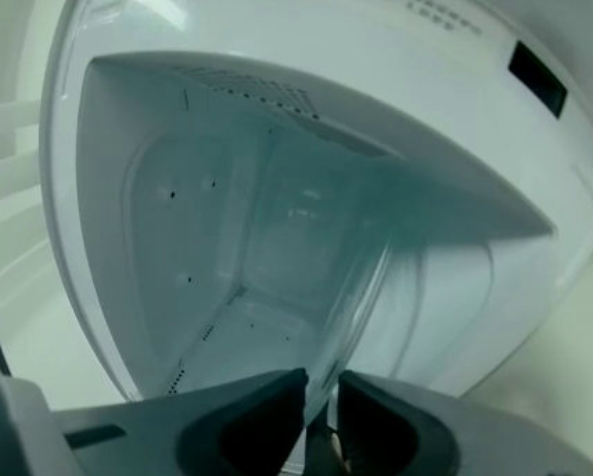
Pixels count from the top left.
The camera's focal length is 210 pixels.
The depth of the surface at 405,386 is 0.07 meters.
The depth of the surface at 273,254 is 0.33 meters.
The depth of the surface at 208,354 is 0.26 meters.
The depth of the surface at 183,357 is 0.23 meters.
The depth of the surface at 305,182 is 0.28 meters.
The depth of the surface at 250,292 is 0.37 meters.
